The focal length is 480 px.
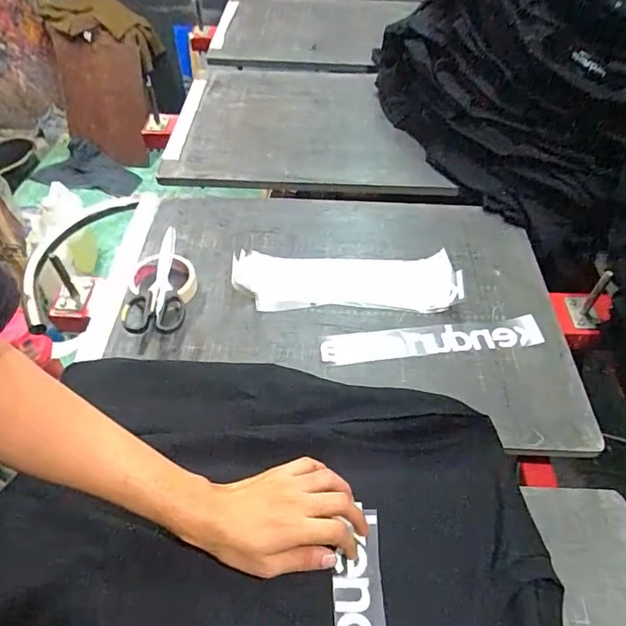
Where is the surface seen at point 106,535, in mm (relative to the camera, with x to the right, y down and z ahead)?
(-201, 217, 465)

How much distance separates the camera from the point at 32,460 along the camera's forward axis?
0.39 m

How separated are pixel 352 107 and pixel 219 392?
30.79 inches

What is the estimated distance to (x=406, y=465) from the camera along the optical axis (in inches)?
20.58

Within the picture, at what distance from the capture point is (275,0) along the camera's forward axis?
1.53 m

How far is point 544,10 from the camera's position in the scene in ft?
2.42

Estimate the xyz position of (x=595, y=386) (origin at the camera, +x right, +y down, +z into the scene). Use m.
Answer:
(0.420, 0.110, 0.711)

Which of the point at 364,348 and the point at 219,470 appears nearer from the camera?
the point at 219,470

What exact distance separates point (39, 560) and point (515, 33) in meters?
0.95

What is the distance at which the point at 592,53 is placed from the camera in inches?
26.86

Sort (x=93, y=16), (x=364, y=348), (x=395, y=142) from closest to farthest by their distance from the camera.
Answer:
(x=364, y=348) < (x=395, y=142) < (x=93, y=16)

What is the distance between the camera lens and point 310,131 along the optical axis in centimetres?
101.0

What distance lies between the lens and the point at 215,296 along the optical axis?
69.7 cm

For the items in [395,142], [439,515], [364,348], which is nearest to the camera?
[439,515]

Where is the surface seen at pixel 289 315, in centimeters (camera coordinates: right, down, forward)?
(-3.3, 0.3, 67.1)

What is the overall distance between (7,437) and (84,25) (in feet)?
8.63

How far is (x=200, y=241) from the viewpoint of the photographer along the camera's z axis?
77.6 centimetres

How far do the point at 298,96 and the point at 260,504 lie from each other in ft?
3.12

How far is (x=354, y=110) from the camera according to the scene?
1.08m

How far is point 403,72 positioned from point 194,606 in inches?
39.48

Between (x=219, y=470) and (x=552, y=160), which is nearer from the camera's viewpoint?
(x=219, y=470)

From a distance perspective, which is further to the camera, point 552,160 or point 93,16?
point 93,16

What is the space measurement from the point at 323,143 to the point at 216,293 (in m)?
0.46
